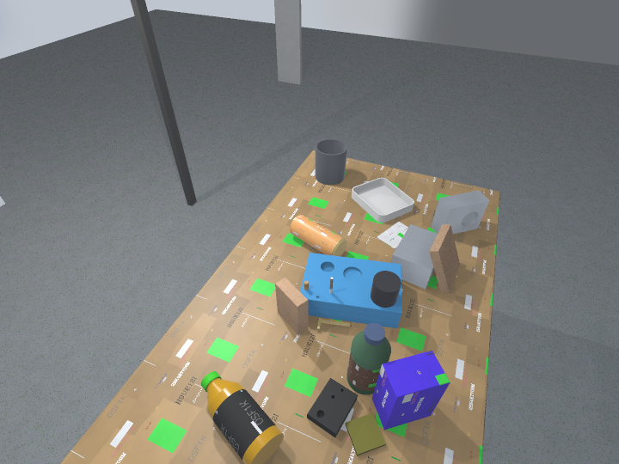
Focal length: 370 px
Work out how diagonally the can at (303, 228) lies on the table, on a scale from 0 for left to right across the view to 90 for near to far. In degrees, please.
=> 41 deg
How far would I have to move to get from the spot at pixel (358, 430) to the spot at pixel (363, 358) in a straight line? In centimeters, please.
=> 11.8 centimetres
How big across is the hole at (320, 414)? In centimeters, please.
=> 1.2 centimetres
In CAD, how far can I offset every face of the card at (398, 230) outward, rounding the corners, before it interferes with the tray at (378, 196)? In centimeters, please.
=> 1.6 centimetres
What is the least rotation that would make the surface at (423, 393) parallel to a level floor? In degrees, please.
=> 89 deg
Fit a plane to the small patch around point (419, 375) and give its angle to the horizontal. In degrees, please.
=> 0 deg
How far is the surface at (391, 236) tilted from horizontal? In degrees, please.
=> 0 deg
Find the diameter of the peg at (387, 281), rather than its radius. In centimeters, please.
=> 5.0 centimetres
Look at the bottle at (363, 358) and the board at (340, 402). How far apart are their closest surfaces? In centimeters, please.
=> 1.0 centimetres
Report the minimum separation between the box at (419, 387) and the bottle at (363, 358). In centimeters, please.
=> 0.7 centimetres
